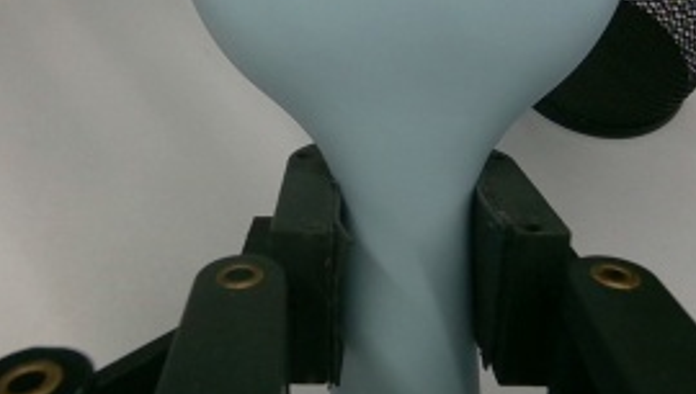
- Need to know if the point at [135, 199] is further from the camera than the spot at [411, 1]. Yes or no?
- yes
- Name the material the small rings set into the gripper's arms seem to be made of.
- Brass-coloured metal
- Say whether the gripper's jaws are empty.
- No
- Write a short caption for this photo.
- Robot gripper holding a smooth pale blue object
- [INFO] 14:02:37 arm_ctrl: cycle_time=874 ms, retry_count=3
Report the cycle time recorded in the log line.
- 874 ms
- So which is further, the point at [189, 153] or the point at [563, 315]?
- the point at [189, 153]
